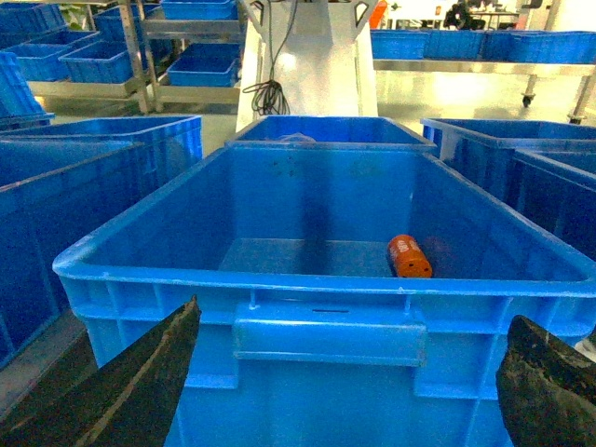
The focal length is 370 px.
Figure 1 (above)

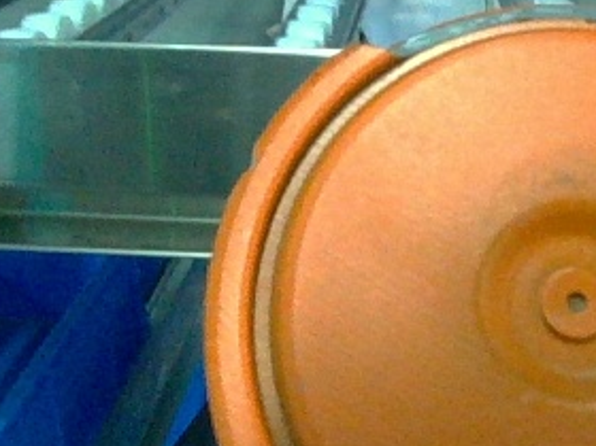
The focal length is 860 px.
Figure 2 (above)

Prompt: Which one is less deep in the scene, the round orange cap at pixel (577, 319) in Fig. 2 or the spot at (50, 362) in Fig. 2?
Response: round orange cap at pixel (577, 319) in Fig. 2

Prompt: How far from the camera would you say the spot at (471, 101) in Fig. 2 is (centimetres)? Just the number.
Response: 6.6

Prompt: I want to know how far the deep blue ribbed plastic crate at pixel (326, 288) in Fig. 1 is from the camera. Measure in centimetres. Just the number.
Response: 19.3

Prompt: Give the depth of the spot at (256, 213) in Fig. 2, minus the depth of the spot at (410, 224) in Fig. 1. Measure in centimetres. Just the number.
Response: -54.2

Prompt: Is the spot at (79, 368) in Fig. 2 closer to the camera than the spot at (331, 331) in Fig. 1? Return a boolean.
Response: false

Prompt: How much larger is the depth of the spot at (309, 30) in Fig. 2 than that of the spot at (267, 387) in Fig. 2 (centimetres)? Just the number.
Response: 41.1

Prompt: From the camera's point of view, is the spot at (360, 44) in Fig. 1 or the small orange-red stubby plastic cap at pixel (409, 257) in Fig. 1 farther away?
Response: spot at (360, 44) in Fig. 1

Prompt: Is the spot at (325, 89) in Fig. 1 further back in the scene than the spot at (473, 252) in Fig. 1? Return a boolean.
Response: true

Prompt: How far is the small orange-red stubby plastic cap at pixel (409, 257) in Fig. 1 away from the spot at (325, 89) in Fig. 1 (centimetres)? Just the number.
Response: 87.9

